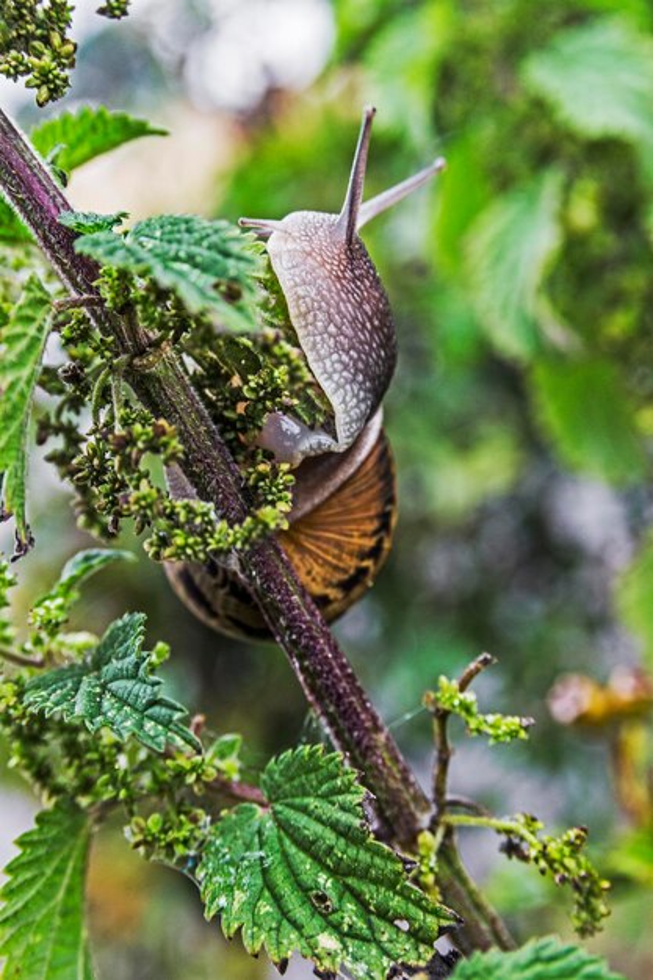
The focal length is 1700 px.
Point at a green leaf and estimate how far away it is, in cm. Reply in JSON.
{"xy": [317, 874], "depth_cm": 20.6}
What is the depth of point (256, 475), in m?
0.209
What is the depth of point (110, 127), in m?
0.242
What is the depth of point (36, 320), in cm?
19.9
